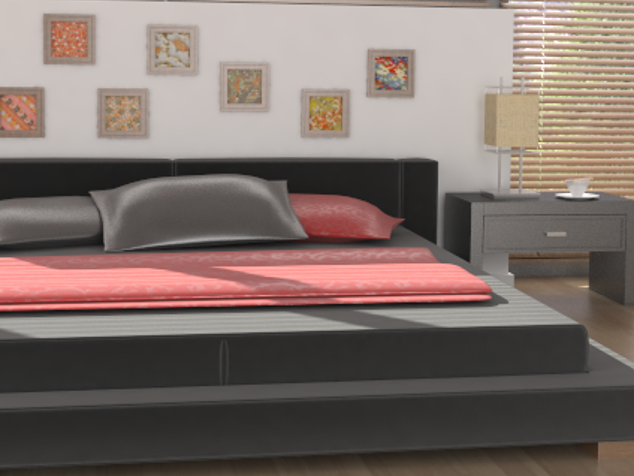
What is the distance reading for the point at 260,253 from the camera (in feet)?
14.0

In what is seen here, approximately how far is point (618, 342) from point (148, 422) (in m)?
2.15

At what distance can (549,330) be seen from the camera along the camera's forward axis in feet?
11.0

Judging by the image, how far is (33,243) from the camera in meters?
4.55

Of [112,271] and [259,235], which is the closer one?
[112,271]

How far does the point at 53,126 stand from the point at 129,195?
786 millimetres

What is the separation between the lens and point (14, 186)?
16.9 feet

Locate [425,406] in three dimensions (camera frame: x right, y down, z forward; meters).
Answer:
(0.26, 0.40, 3.15)

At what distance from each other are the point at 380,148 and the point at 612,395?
2489 mm

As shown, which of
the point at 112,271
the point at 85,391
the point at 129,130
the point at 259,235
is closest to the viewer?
the point at 85,391

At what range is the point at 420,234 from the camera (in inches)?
214

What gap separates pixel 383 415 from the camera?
3.13 meters

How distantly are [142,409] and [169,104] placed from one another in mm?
2529

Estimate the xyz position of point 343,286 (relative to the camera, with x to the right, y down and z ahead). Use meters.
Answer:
(0.07, 0.13, 3.63)

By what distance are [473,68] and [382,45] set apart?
0.41 meters

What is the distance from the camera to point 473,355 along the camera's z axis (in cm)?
331

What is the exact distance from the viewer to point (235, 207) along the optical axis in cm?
470

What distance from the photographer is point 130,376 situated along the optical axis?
3.18 m

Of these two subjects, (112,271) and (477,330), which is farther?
(112,271)

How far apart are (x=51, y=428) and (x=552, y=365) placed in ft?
4.07

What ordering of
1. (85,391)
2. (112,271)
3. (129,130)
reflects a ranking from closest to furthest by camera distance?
1. (85,391)
2. (112,271)
3. (129,130)

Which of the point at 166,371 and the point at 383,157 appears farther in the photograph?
the point at 383,157

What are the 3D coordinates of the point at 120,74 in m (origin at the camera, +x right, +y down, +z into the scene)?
(-0.79, -0.66, 5.34)
